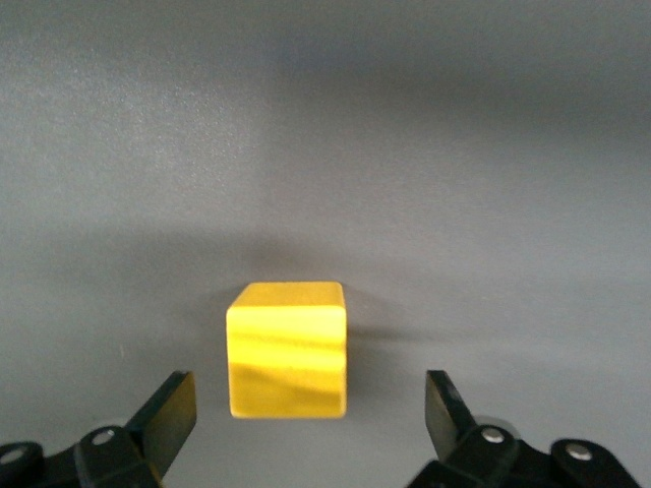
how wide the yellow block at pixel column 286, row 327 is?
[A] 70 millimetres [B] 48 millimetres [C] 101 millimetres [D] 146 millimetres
[B]
